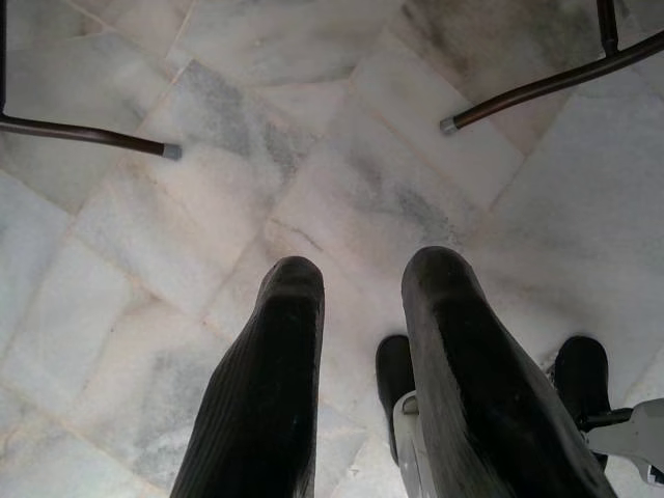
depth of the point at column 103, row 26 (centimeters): 72
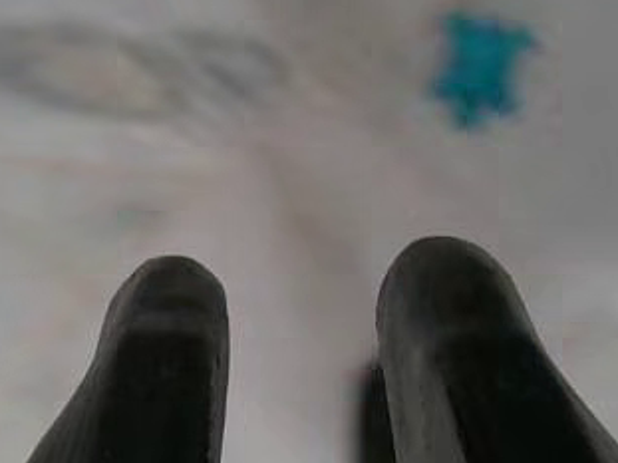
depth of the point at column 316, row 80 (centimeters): 63
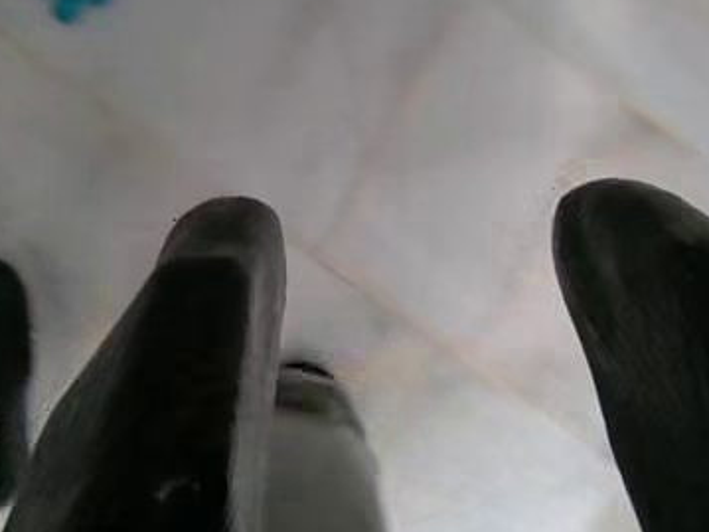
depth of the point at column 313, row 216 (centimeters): 63
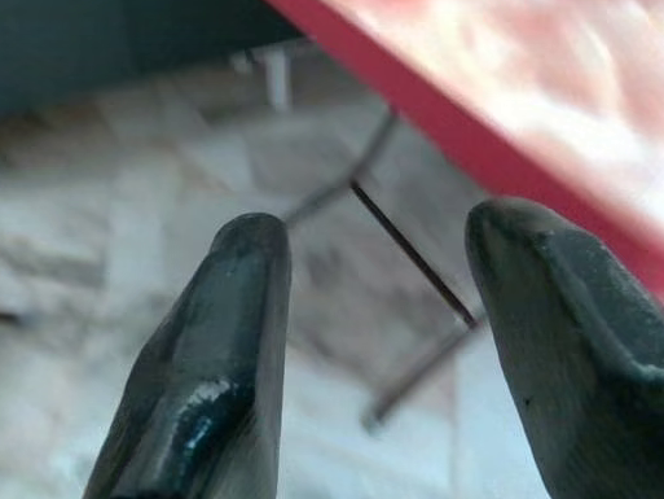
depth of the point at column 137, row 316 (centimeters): 93
